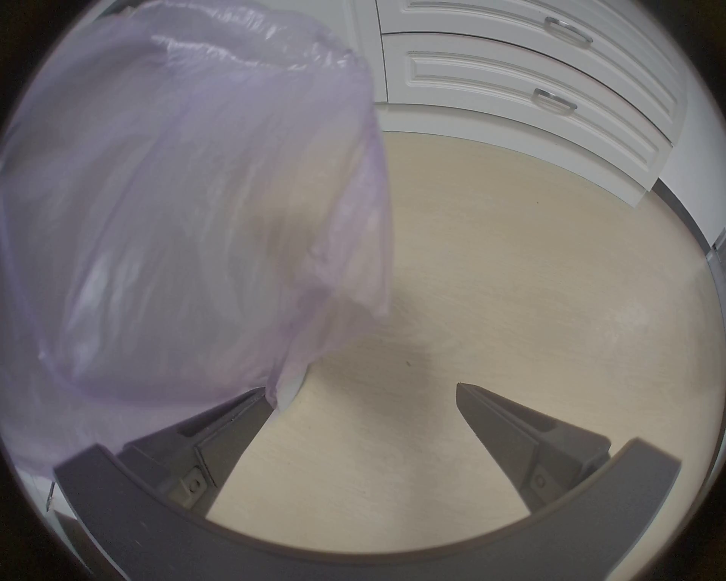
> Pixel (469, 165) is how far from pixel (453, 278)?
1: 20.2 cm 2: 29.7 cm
2: 29.7 cm
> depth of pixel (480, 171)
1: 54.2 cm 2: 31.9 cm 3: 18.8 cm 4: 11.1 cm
2: 31.9 cm
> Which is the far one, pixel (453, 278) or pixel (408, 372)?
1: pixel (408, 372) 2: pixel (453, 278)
2: pixel (453, 278)
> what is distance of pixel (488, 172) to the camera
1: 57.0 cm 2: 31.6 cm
2: 31.6 cm
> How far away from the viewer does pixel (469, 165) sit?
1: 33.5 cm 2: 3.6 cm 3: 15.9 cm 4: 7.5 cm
1: 33.5 cm
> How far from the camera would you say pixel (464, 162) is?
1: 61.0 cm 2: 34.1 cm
2: 34.1 cm
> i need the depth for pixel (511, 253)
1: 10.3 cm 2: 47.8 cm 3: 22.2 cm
3: 22.2 cm
